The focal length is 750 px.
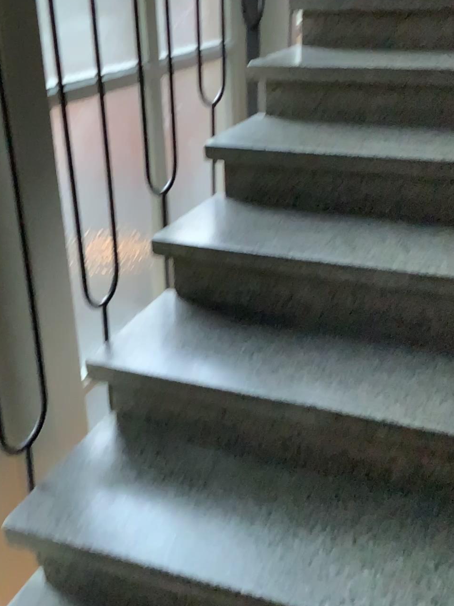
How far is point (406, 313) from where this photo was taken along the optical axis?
1606mm

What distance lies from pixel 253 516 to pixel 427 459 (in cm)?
33

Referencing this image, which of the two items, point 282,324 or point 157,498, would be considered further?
point 282,324

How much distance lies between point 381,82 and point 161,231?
2.50ft

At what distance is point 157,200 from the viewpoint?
2.55 meters

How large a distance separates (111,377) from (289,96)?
1052mm

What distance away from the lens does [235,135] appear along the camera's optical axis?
212cm

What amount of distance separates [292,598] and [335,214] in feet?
3.18

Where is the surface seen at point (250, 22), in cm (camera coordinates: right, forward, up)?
(9, 279, 106)

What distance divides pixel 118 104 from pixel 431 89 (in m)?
0.97

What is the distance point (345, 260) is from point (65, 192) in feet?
2.03

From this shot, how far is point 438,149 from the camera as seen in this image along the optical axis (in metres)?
1.87

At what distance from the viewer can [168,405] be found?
1.55 metres

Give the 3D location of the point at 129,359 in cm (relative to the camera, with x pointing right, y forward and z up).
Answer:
(-20, 158, -12)

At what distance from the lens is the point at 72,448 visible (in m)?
1.94

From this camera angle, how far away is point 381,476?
1.43 m

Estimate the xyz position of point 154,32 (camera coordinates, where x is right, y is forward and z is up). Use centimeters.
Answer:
(-24, 240, 88)

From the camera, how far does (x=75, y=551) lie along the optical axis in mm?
1335

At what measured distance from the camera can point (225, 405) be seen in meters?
1.49
